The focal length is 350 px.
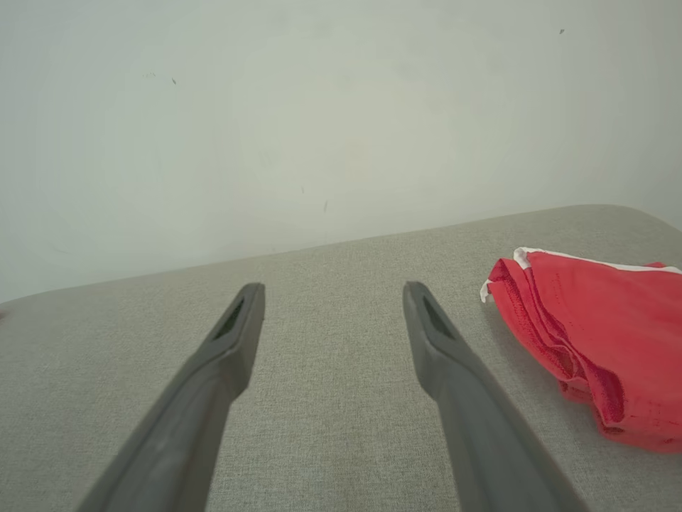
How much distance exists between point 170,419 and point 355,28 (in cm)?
53.8

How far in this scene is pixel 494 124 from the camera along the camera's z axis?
526mm

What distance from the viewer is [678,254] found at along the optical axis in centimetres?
34.0

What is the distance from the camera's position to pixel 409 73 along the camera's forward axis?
1.635 ft

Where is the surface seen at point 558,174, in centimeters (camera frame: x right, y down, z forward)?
(35.5, -13.3, 56.0)

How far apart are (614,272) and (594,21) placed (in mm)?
412

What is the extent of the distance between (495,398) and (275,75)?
54.5 cm

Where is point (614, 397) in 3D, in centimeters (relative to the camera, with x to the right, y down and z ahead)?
(13.7, 7.1, 17.0)

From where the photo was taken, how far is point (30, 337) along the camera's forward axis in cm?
41.4

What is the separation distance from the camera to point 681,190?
0.562m

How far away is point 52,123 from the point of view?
559 millimetres

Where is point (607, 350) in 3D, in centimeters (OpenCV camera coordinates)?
(15.1, 5.3, 19.2)

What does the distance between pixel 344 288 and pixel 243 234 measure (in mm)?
341

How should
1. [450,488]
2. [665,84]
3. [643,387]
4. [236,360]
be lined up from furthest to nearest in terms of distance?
[665,84] → [450,488] → [643,387] → [236,360]

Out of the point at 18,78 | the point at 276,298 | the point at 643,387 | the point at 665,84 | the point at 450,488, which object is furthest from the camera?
the point at 18,78

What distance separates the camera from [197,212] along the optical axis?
2.061ft

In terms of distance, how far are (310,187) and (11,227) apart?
60.7cm

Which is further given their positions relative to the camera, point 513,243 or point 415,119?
point 415,119

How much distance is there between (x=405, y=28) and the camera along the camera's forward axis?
470 millimetres

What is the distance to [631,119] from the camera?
51.1 centimetres

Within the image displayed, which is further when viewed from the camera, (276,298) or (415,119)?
(415,119)

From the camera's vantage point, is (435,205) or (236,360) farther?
(435,205)

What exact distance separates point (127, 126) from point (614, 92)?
29.61 inches
